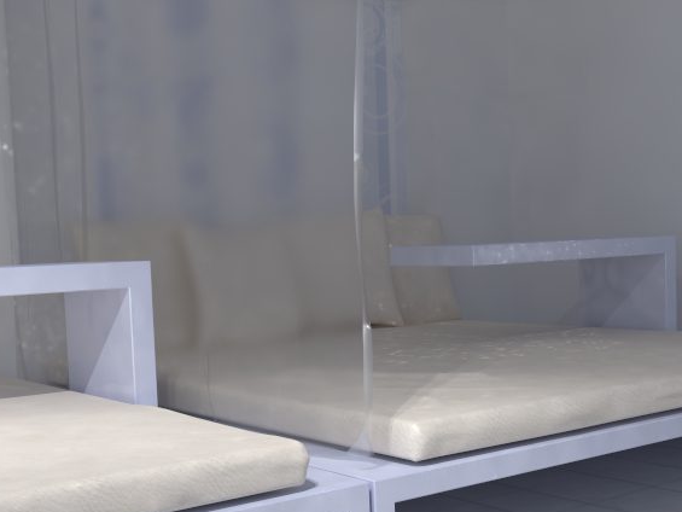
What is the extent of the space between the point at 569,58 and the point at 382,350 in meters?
2.04

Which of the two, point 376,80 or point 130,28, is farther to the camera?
point 376,80

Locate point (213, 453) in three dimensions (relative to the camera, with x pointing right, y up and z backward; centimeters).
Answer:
(-24, -37, -197)

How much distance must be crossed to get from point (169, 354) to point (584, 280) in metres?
2.10

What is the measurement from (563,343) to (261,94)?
5.20 ft

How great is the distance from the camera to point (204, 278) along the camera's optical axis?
8.55 ft

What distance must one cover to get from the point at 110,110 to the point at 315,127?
3.15 feet

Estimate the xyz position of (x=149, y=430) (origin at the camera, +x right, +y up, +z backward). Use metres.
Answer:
(-0.40, -0.36, -2.21)

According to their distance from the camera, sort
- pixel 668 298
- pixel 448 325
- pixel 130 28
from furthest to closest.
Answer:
pixel 448 325, pixel 668 298, pixel 130 28

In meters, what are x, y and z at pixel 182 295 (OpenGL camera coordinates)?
(-0.40, -0.10, -2.68)

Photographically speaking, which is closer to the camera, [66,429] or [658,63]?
[66,429]

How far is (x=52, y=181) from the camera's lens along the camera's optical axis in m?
3.32

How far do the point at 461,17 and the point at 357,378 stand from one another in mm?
3219

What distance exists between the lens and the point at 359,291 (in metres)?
2.15

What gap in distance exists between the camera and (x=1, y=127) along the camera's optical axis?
12.0 ft

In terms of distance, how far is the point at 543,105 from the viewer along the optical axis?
511 centimetres

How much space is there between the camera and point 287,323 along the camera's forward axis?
235cm

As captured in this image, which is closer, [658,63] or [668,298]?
[668,298]

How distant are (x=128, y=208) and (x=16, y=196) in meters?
0.83

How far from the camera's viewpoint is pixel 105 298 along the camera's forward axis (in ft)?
9.21

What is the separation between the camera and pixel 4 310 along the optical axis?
373 cm

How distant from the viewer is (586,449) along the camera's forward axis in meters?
2.54

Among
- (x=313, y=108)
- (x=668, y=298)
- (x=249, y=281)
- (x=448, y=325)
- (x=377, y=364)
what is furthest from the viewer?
(x=448, y=325)
